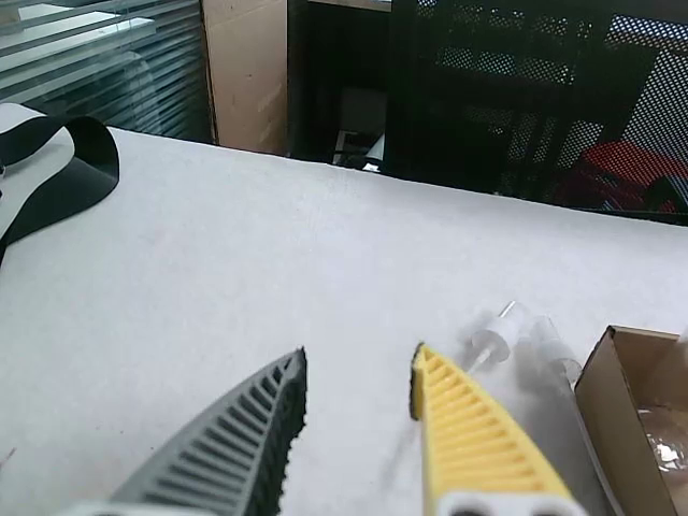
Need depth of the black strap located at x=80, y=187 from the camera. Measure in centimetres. 42.6cm.
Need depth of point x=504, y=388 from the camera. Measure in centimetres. 29.7cm.
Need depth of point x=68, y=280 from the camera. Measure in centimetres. 34.1cm.
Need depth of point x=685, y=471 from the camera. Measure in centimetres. 25.8cm.
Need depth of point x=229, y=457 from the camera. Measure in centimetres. 8.9cm.
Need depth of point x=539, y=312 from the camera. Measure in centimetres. 35.6cm.
